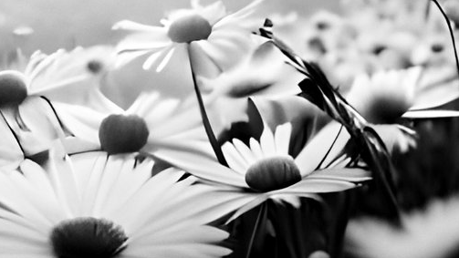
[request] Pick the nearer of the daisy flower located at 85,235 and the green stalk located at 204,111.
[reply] the daisy flower
